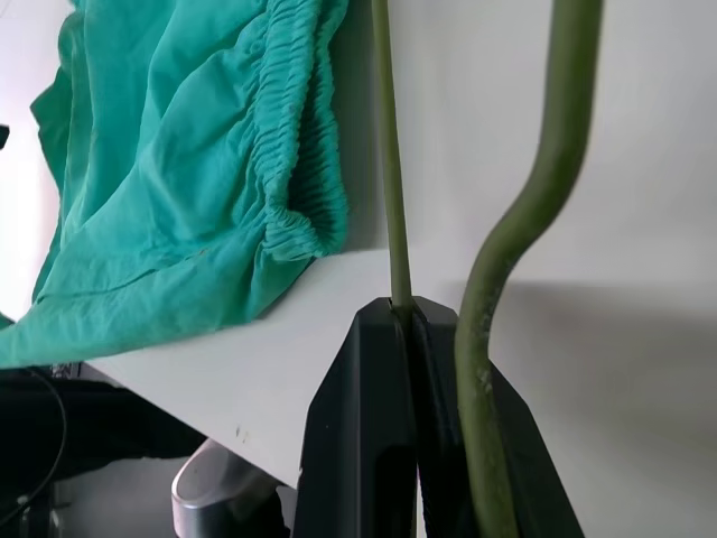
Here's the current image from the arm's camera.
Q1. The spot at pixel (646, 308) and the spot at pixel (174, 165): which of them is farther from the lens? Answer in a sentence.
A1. The more distant is the spot at pixel (174, 165).

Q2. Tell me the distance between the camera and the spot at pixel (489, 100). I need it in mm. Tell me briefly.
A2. Close to 114 mm.

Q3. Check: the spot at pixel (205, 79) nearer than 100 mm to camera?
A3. no

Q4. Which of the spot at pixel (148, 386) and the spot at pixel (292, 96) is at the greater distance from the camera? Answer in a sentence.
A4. It's the spot at pixel (148, 386).

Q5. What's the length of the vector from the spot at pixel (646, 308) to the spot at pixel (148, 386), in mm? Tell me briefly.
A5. About 205 mm.

